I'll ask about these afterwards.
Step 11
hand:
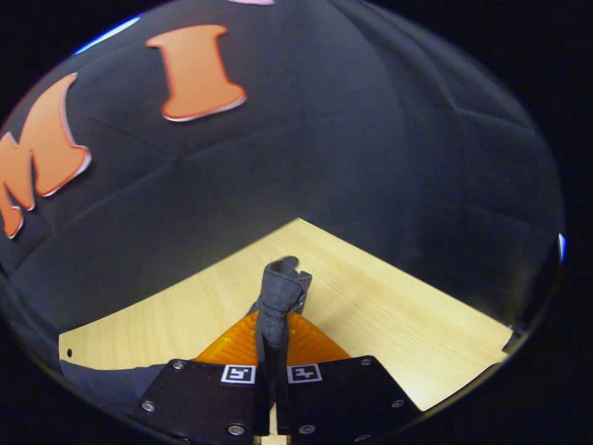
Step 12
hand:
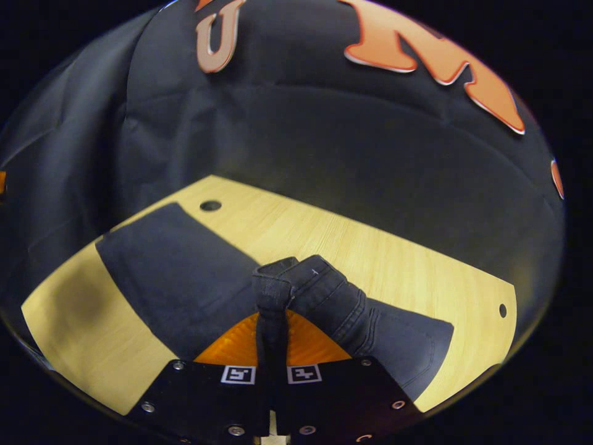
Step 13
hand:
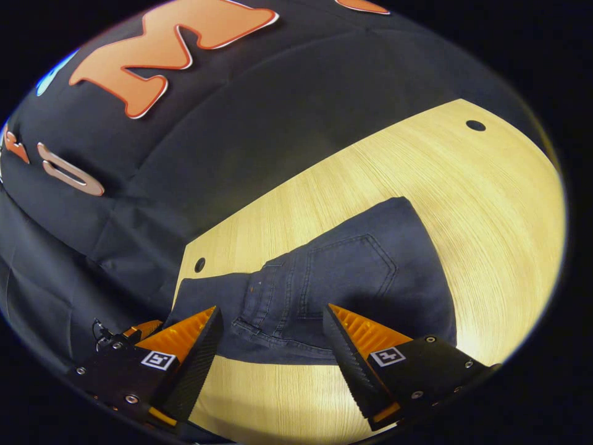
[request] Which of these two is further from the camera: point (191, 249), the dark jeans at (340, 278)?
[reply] point (191, 249)
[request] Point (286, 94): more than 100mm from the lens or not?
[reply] yes
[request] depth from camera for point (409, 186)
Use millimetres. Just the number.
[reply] 293
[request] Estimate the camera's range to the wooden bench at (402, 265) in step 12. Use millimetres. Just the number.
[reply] 341
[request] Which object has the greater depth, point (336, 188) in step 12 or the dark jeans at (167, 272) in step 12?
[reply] point (336, 188) in step 12
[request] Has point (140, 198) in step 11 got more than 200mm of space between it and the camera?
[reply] yes
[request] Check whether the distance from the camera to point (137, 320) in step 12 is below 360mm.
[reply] yes
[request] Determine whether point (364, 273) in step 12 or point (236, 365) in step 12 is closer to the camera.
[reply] point (236, 365) in step 12
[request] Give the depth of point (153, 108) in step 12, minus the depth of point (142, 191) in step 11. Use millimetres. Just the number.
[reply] 124
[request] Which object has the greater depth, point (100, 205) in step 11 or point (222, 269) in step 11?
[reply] point (222, 269) in step 11
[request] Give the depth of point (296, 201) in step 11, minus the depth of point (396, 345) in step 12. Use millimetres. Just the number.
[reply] 280
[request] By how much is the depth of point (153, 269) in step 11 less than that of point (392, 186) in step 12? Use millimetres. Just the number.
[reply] 70
